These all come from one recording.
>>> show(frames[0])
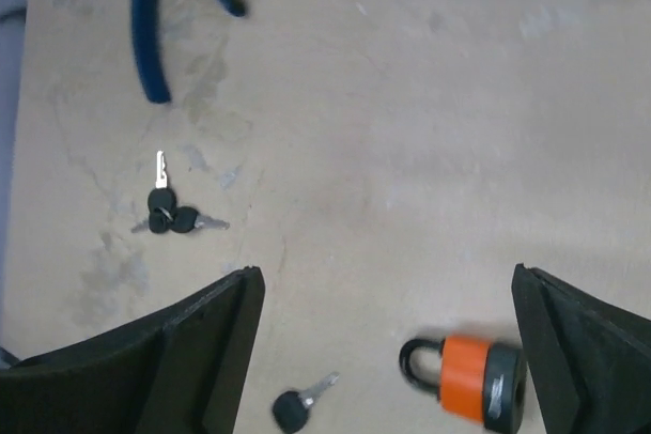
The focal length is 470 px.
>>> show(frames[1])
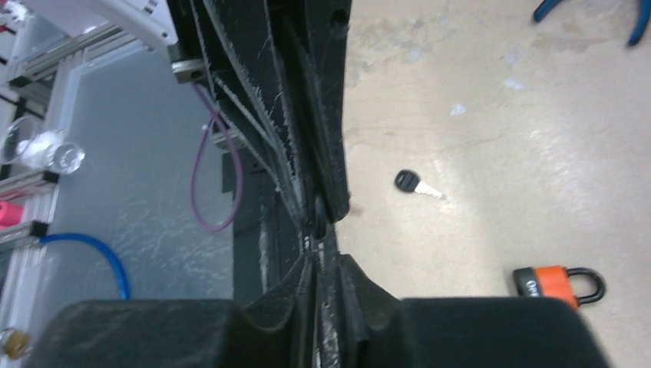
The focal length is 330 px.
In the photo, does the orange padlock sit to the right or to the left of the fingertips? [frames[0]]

Right.

